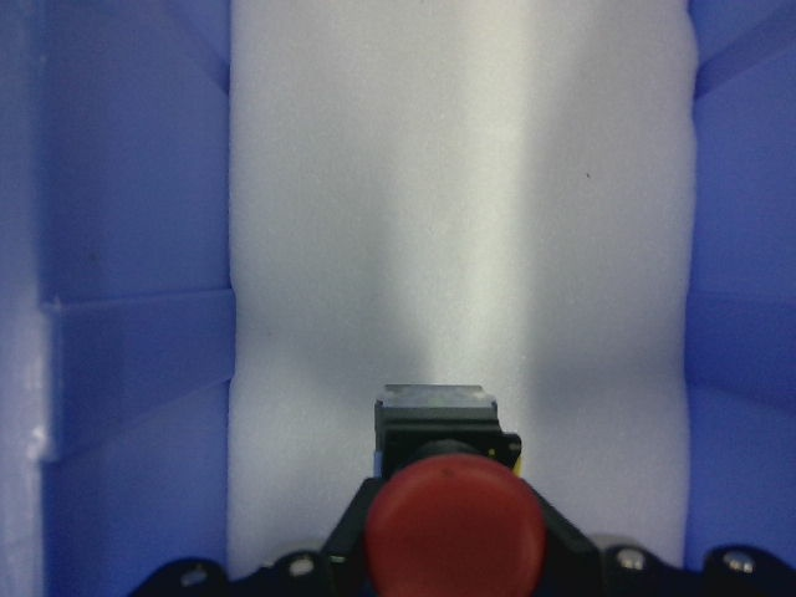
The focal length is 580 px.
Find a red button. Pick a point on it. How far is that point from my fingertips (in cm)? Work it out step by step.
Where the fingertips would meet: at (443, 506), depth: about 16.0 cm
Red button: at (454, 529), depth: about 12.5 cm
Forward = object depth - fingertip depth = 12.5 - 16.0 = -3.5 cm
Right of the fingertips: about 0.0 cm
Down from the fingertips: about -0.8 cm
Distance = sqrt(forward^2 + right^2 + down^2) = sqrt((-3.5)^2 + 0.0^2 + (-0.8)^2) = 3.6 cm
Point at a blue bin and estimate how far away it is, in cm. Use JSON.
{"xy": [117, 301], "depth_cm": 13.4}
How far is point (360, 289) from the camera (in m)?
0.216
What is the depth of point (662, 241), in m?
0.215
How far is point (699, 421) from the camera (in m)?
0.209
